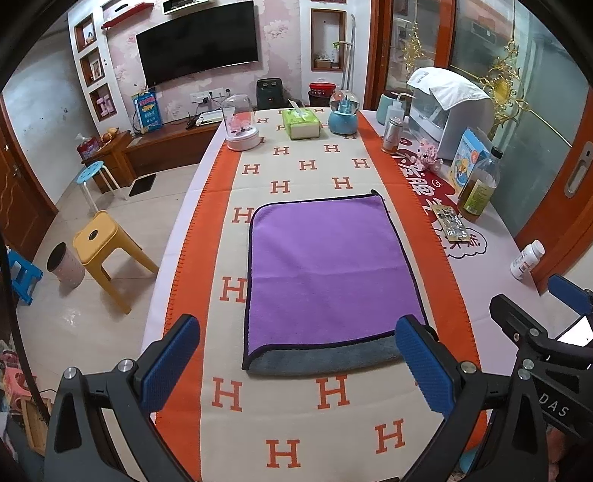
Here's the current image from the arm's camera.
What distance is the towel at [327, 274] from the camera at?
The towel at [327, 274] sits about 0.388 meters away.

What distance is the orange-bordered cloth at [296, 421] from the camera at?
The orange-bordered cloth at [296, 421] sits about 0.246 meters away.

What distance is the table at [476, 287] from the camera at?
The table at [476, 287] sits about 0.360 meters away.

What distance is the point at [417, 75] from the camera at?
The point at [417, 75] sits about 0.595 meters away.

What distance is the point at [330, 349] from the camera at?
The point at [330, 349] sits about 0.301 meters away.

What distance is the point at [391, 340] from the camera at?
The point at [391, 340] sits about 0.298 meters away.

